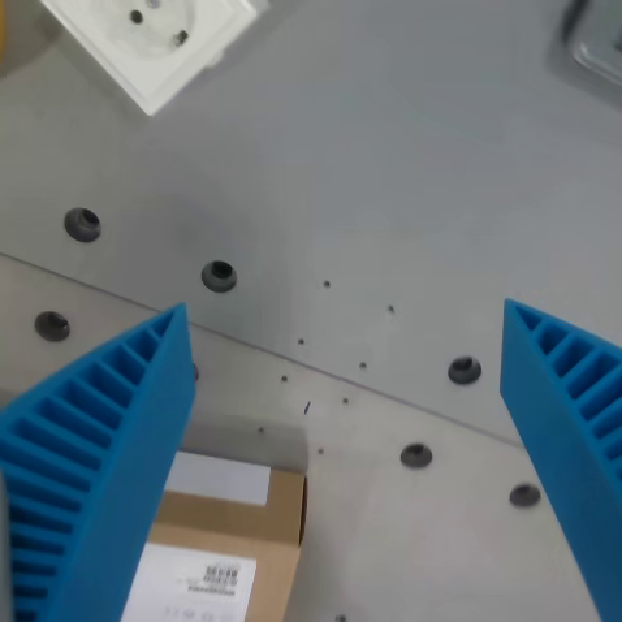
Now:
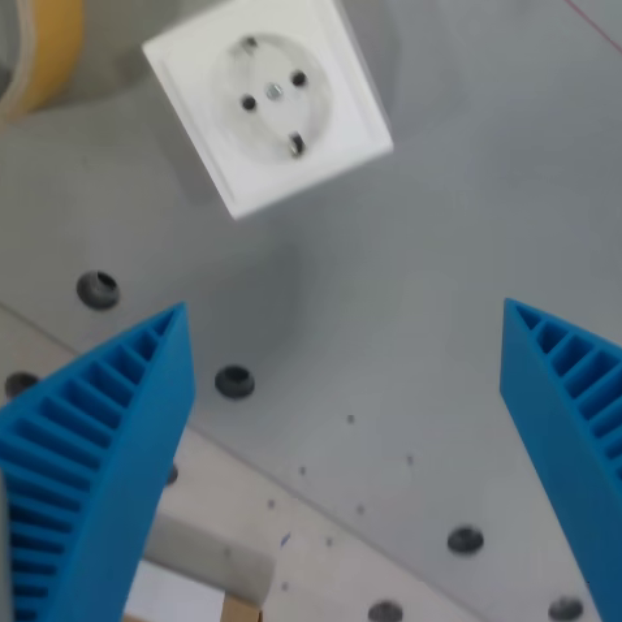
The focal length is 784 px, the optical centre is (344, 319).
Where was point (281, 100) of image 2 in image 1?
[160, 6]
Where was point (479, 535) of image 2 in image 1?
[477, 364]
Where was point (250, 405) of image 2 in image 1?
[238, 293]
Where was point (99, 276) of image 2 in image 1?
[84, 215]
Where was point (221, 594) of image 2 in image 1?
[267, 469]
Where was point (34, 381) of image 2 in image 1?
[58, 318]
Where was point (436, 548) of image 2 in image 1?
[440, 384]
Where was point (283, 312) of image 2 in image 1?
[238, 203]
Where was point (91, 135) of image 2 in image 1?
[35, 91]
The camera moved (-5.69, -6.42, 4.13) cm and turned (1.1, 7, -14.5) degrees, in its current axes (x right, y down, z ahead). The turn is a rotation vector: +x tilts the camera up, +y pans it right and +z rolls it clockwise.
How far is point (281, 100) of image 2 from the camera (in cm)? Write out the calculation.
In image 1: (160, 6)
Lens distortion: small
With the camera's turn undone = (160, 6) rotated by (-1.1, -7, 14.5) degrees = (144, -35)
Parallax in x = 144 - 281 = -137 px
Pixels from centre = 144 - 344 = -200 px
Depth = (focal length * move right - pixels from centre * move ahead) / parallax = (784 * (-5.69) - (-200) * 4.13) / (-137) = (-4460.96 - (-826)) / (-137) = -3634.96 / (-137) = 26.5 cm
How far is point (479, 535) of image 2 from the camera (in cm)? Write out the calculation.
In image 1: (477, 364)
Lens distortion: small
With the camera's turn undone = (477, 364) rotated by (-1.1, -7, 14.5) degrees = (364, 398)
Parallax in y = 398 - 535 = -137 px
Pixels from centre = 398 - 319 = 79 px
Depth = (focal length * move down - pixels from centre * move ahead) / parallax = (784 * (-6.42) - 79 * 4.13) / (-137) = (-5033.28 - 326.27) / (-137) = -5359.55 / (-137) = 39.1 cm
